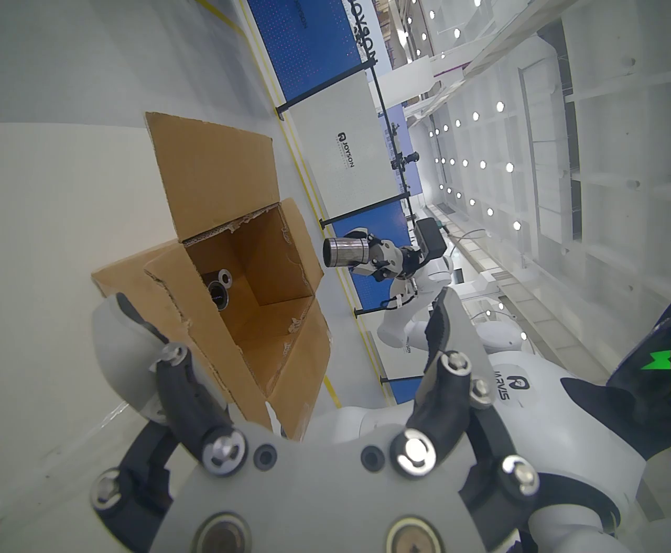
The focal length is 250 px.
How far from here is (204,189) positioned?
11.08 inches

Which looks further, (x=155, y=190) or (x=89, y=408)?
(x=155, y=190)

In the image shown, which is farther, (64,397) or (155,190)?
(155,190)

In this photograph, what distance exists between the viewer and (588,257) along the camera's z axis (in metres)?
4.251

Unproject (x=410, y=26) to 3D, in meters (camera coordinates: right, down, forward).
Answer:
(2.009, -5.661, 5.209)

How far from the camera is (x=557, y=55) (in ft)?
11.665

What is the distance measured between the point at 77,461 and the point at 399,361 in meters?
4.099

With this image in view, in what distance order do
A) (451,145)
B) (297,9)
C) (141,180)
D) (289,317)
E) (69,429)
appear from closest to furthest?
(69,429), (141,180), (289,317), (297,9), (451,145)

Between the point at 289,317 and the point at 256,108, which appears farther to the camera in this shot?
the point at 256,108

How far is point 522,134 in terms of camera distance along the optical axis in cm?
479.8

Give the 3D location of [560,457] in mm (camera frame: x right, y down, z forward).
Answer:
(332, 245, 315)

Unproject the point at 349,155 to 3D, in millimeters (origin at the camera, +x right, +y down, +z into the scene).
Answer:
(339, -1445, 2875)

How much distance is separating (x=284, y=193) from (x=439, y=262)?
2.224 metres

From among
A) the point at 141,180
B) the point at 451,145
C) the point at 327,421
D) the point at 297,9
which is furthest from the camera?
the point at 451,145

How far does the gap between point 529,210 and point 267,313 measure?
22.145 feet

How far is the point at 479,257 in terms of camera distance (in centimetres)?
680.2

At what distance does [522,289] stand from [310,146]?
6.025 meters

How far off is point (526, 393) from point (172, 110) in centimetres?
187.3

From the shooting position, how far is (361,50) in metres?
2.431

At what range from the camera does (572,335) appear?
4.746 m

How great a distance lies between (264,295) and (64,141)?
439 mm

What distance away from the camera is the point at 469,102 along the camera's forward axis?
235.26 inches

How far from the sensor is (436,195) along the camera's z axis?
750.1cm
